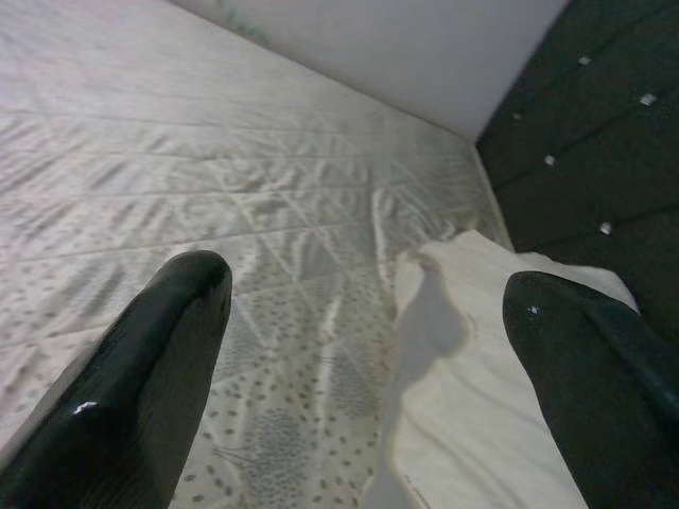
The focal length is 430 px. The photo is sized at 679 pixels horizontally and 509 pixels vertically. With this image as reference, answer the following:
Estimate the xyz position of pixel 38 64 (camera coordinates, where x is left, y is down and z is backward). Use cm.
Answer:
(50.2, -31.4, -71.2)

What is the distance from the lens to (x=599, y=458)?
0.070 m

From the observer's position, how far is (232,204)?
2.133ft

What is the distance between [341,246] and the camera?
2.243 feet

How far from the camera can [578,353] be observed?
0.245 ft

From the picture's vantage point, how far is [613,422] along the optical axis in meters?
0.066

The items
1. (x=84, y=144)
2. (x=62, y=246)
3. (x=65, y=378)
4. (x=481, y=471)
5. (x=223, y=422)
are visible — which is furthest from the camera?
(x=84, y=144)

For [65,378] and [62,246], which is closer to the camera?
[65,378]

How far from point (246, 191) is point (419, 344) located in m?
0.382

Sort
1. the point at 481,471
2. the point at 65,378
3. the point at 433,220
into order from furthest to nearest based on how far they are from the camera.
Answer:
1. the point at 433,220
2. the point at 481,471
3. the point at 65,378

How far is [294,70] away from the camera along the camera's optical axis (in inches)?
45.69

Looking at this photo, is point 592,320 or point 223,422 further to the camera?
point 223,422

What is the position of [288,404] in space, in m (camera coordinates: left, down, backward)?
(0.058, 0.156, -0.450)

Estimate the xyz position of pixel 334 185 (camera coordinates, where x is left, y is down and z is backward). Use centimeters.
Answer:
(1.7, -13.0, -81.3)

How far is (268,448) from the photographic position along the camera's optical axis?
0.409 meters

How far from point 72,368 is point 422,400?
1.197 ft

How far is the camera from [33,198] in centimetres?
50.5

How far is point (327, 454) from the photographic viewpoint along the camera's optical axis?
16.93 inches

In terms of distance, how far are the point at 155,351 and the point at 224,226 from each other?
56.1 centimetres

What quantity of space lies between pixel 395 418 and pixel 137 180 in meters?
0.465

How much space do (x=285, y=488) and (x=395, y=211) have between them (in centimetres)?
55.2

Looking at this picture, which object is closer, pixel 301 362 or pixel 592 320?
pixel 592 320

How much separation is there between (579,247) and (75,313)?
74.6cm
